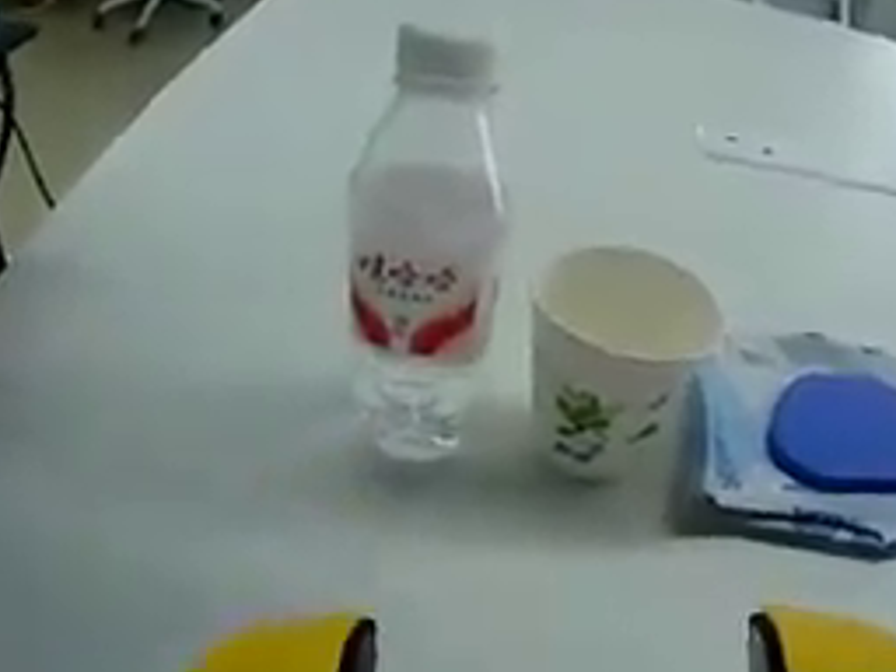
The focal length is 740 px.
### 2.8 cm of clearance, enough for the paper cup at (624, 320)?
Nope.

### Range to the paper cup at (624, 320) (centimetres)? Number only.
28.3

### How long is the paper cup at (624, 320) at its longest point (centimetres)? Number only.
8.8

